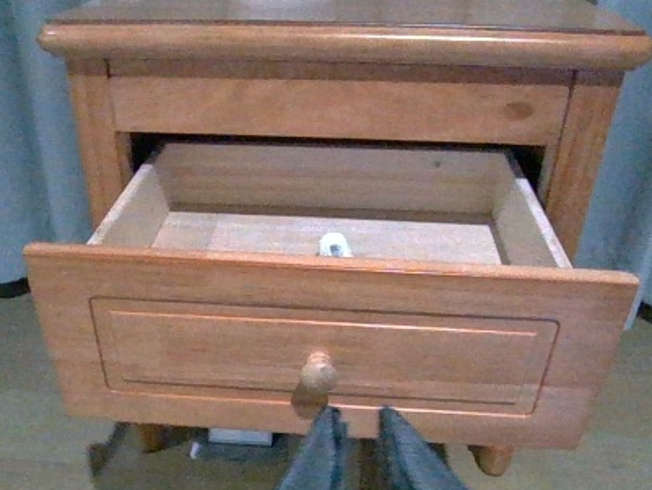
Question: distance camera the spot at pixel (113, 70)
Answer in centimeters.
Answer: 53.5

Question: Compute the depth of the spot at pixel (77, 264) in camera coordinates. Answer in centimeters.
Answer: 39.6

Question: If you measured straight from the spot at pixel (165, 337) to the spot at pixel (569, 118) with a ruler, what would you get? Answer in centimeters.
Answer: 36.3

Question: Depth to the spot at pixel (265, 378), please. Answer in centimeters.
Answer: 43.4

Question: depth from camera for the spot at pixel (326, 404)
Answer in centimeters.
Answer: 44.4

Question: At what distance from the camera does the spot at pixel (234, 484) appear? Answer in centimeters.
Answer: 72.8

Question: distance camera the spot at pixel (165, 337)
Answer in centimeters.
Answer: 42.1

